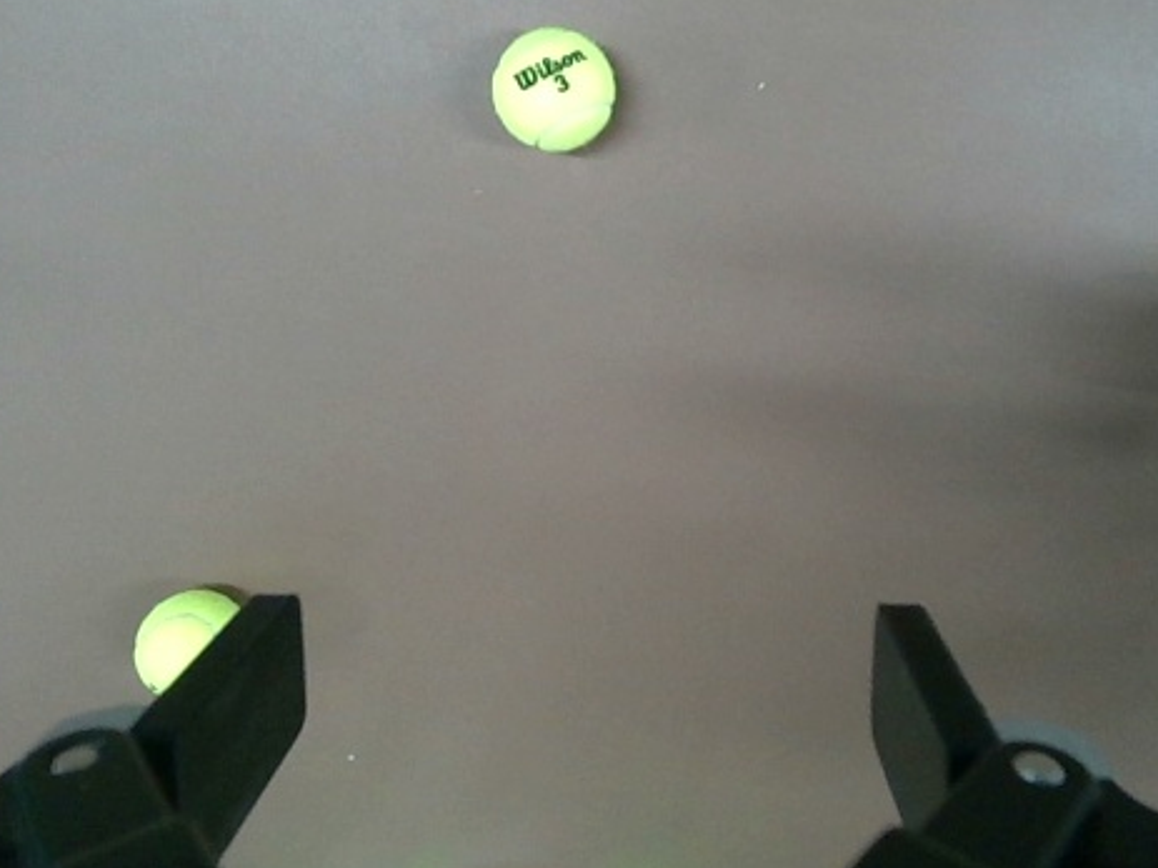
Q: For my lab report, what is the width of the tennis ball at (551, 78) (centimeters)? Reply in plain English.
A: Looks like 6.6cm.
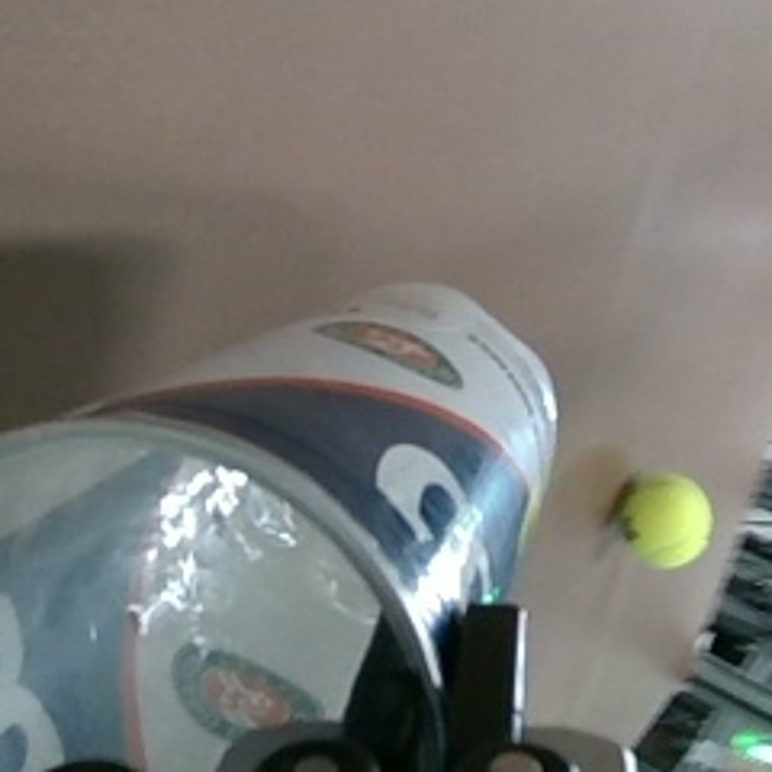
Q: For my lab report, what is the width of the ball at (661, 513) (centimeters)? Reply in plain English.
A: Looks like 7.1cm.
